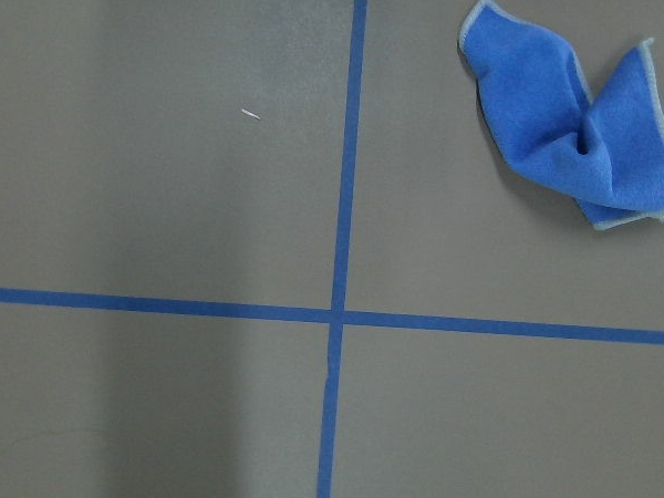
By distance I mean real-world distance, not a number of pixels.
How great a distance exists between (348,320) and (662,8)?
0.35m

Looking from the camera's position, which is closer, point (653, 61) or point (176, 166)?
point (176, 166)

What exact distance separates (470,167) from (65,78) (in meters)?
0.31

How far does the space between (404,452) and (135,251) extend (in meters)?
0.24

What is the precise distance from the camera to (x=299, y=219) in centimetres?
37.6

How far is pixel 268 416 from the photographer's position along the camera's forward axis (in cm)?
36.6

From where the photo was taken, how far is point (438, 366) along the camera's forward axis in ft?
1.23

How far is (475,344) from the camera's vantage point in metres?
0.38

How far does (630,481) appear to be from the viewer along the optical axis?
0.38 m

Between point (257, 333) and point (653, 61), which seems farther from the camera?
point (653, 61)

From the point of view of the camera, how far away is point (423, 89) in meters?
0.39

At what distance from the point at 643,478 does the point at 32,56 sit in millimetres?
546

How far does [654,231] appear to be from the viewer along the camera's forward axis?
38.9cm

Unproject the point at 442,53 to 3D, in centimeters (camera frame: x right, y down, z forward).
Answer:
(8.4, -15.0, 38.9)

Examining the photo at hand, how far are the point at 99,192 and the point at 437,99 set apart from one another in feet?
0.85

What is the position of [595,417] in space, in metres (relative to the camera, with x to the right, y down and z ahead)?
(0.194, 0.124, 0.378)

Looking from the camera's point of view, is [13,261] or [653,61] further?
[653,61]

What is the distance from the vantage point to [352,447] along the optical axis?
0.37 metres

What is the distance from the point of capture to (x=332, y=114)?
38.2 cm

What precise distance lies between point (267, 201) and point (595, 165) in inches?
8.87

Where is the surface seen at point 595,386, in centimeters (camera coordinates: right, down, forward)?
(19.5, 10.2, 37.9)
